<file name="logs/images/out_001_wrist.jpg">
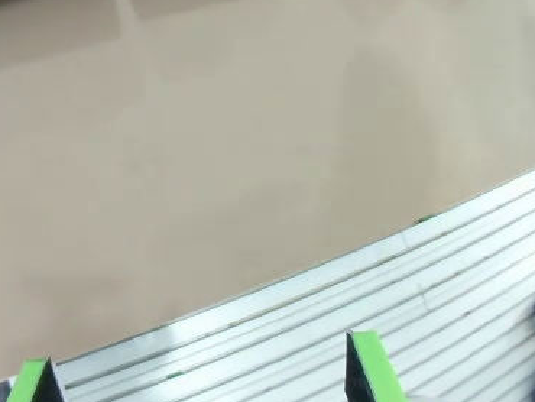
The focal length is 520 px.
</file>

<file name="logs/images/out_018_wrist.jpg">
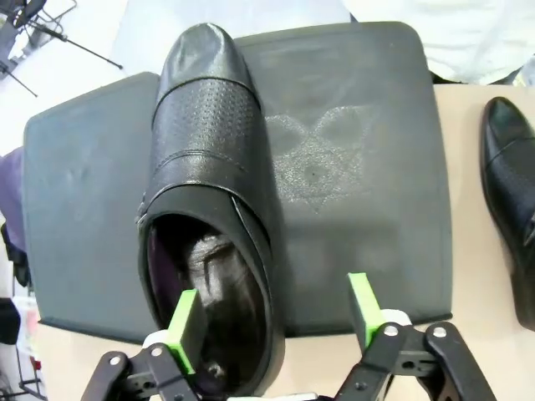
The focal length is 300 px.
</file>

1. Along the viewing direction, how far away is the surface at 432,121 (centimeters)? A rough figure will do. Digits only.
20
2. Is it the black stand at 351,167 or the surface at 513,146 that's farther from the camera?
surface at 513,146
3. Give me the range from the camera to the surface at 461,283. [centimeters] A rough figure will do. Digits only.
26
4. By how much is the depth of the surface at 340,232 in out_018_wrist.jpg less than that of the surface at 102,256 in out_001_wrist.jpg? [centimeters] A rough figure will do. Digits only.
23
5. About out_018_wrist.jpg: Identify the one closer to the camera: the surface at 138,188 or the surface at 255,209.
surface at 255,209
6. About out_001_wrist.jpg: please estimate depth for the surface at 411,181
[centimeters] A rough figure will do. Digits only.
55
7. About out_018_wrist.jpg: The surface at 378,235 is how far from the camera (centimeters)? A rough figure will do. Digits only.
21
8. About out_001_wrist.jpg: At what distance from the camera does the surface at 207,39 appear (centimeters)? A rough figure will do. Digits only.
51
